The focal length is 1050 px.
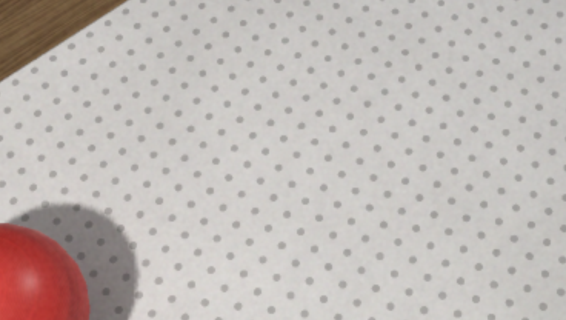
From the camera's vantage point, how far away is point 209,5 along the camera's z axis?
0.590 metres

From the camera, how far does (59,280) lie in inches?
18.78

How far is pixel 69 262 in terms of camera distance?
492mm

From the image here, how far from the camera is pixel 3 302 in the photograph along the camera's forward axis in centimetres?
46.0

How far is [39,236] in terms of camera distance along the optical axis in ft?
1.610

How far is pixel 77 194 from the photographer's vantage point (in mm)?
555

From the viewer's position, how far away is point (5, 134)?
57.2 cm

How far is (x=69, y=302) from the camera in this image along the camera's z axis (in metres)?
0.478

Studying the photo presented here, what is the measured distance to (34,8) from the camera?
1537 mm
